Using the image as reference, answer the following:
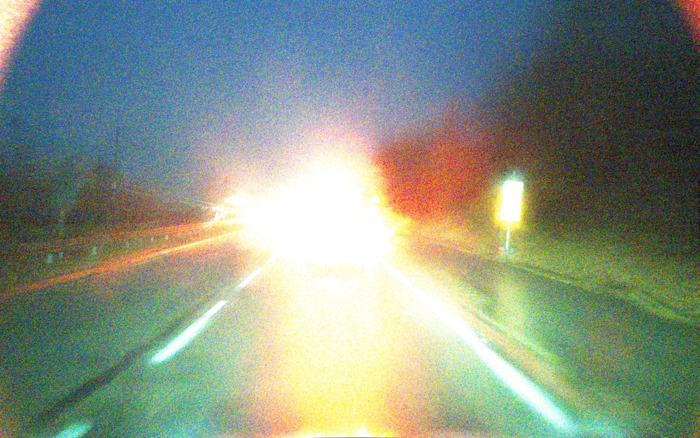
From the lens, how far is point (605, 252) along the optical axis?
50.2 feet

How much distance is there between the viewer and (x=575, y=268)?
14985 mm

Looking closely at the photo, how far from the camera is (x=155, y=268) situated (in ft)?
48.7

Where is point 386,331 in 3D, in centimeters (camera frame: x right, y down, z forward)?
(38, 137, 727)

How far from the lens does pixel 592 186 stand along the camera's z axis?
1885 cm

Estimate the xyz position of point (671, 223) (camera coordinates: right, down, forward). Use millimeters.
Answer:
(7796, 200, 14516)

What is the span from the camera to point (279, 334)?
23.2ft

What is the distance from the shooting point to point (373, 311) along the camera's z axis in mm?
8643

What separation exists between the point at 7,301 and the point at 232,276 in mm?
4376

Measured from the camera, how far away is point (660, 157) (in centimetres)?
1665

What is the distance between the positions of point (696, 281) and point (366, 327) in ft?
21.8

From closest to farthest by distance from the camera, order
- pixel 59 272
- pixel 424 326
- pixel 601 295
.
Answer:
pixel 424 326 → pixel 601 295 → pixel 59 272

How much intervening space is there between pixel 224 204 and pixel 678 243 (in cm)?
2548

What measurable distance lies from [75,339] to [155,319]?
1.34 meters

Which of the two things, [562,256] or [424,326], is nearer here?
[424,326]

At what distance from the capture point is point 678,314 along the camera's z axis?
8580 mm

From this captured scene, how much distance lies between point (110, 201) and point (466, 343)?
44815 mm

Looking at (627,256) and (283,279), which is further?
(627,256)

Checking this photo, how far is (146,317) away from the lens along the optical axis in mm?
8059

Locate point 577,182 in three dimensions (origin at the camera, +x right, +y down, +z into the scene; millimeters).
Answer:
(7503, -1050, 19900)

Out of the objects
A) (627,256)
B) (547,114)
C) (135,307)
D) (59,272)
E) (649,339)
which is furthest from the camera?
(547,114)

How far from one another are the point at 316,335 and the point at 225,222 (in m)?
27.9

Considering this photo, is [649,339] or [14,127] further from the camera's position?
[14,127]
